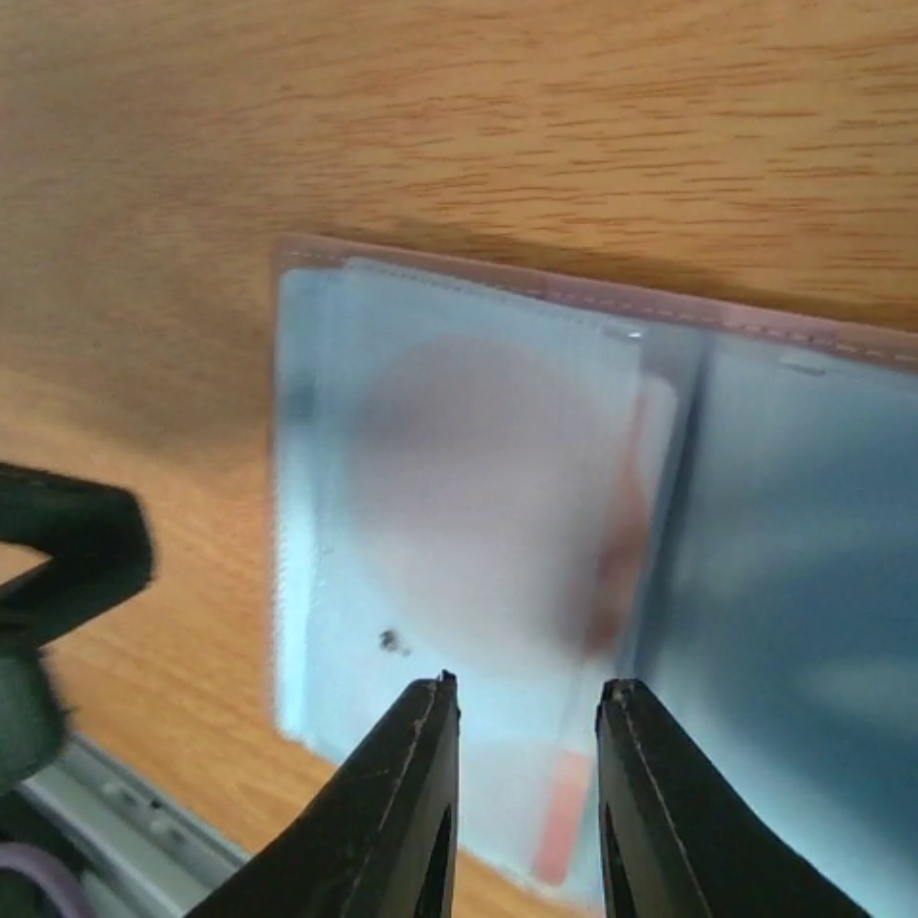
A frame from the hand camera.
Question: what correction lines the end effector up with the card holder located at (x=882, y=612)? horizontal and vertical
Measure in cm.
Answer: Aligning the claw with the card holder located at (x=882, y=612) in the end effector's frame takes 4.3 centimeters right and 1.6 centimeters up.

